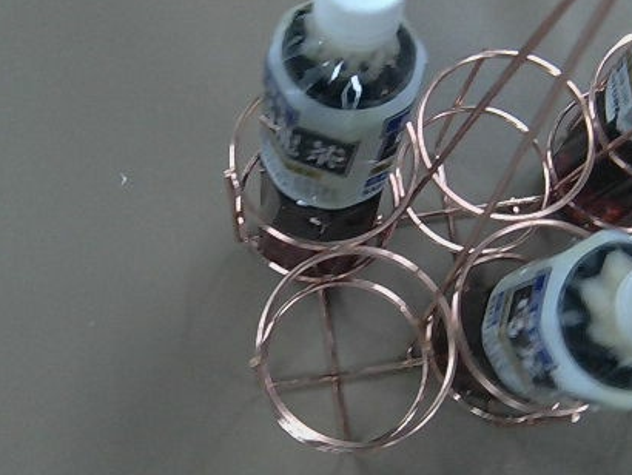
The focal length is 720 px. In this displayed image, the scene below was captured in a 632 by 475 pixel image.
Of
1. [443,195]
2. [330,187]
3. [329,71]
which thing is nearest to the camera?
[329,71]

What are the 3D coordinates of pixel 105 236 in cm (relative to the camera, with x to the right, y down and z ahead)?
(-12.7, 0.0, 43.6)

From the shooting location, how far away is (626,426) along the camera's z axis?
414 mm

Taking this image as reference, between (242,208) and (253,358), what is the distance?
0.294 feet

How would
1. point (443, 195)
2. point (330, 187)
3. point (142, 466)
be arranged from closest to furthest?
point (330, 187)
point (142, 466)
point (443, 195)

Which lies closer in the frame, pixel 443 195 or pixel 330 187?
pixel 330 187

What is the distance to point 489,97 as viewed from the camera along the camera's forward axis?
1.559 feet

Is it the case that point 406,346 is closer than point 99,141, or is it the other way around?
point 406,346

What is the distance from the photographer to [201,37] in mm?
482

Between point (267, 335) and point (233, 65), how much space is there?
0.591 feet

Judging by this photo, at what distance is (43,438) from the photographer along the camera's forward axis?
1.301 feet

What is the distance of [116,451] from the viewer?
0.40 metres

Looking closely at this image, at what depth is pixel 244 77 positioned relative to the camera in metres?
0.47

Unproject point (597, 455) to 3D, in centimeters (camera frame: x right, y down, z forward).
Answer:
(16.4, 12.7, 40.8)

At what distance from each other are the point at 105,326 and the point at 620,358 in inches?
11.03

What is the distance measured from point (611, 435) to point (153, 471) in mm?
265

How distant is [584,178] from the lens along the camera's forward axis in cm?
40.2

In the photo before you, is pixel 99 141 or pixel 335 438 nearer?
pixel 335 438

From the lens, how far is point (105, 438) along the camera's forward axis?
39.8 centimetres

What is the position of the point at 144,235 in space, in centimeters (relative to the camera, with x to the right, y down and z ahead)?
(-10.4, -0.1, 43.7)

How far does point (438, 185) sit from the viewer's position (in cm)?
44.7

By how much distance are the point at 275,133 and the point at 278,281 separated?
0.14 m

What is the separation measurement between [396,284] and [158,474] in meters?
0.18
